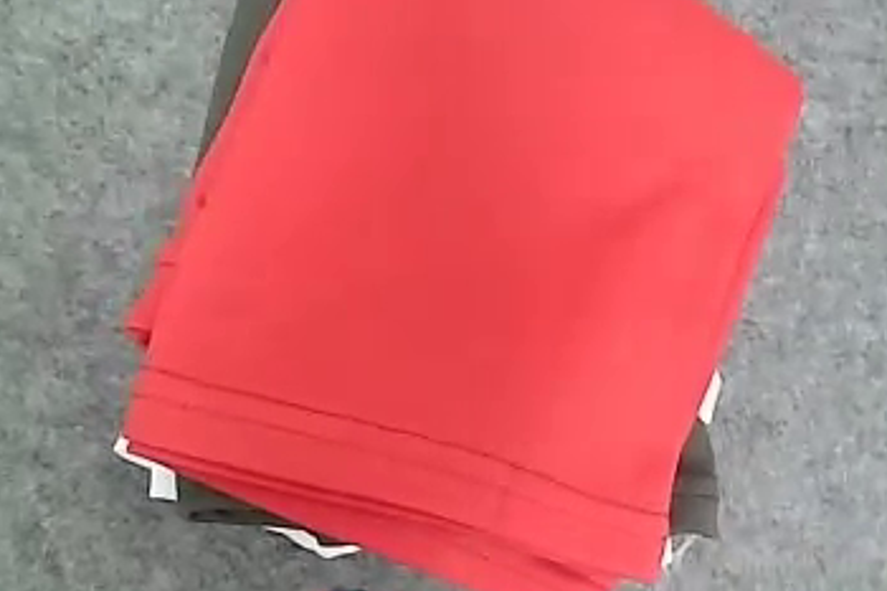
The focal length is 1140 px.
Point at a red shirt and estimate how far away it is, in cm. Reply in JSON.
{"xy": [467, 242], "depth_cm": 28.5}
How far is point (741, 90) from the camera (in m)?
0.315
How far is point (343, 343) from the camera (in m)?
0.276
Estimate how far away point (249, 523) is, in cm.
29.1
